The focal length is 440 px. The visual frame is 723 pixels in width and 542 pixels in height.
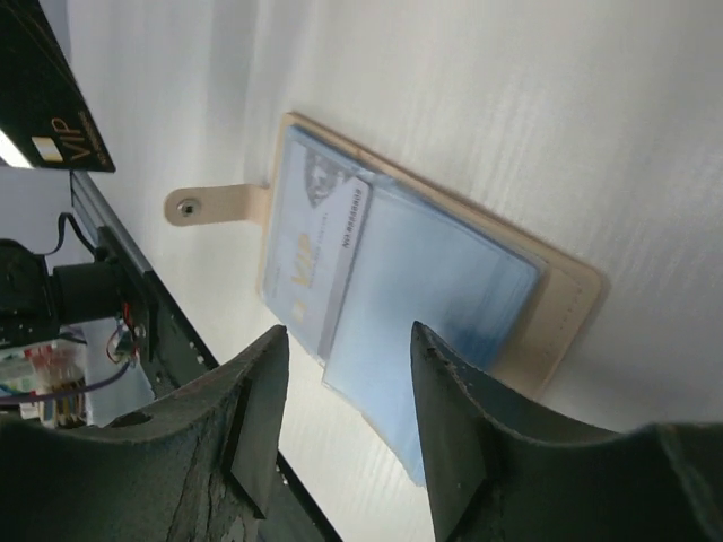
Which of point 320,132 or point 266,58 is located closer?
point 320,132

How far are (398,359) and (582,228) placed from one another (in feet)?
0.279

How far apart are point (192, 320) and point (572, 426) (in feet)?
1.095

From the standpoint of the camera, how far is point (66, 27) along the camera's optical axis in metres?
0.567

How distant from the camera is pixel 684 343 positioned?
10.2 cm

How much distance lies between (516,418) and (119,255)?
49.2cm

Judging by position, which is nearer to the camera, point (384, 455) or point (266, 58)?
point (384, 455)

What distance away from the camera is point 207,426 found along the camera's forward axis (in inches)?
2.77

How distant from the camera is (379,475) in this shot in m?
0.198

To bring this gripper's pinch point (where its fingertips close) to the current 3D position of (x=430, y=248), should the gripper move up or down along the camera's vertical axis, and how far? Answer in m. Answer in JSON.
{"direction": "up", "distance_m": 0.029}

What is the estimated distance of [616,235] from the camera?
0.111 metres

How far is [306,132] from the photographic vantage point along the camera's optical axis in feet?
0.653

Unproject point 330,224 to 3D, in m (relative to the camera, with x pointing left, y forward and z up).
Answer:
(0.013, 0.190, 0.022)

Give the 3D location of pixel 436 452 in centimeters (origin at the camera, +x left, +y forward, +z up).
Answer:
(-1.8, 10.5, -4.2)

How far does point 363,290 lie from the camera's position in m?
0.181

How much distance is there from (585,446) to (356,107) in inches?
6.30

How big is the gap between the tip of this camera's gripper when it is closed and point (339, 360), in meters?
0.057

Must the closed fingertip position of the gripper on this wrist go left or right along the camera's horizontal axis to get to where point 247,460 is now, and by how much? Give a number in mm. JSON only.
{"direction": "left", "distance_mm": 20}

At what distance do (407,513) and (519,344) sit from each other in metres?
0.100

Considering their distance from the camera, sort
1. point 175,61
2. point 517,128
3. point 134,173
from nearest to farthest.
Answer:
1. point 517,128
2. point 175,61
3. point 134,173

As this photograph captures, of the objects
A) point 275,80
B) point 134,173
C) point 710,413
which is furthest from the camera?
point 134,173

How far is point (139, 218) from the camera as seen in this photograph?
434 millimetres

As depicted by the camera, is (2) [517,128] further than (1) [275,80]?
No

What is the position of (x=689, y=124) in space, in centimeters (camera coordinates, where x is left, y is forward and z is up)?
(-7.2, 9.6, 3.3)

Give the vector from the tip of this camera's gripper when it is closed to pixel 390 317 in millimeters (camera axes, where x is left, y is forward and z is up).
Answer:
(-15, 23, 3)

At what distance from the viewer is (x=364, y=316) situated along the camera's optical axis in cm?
18.3

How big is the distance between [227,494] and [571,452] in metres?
0.060
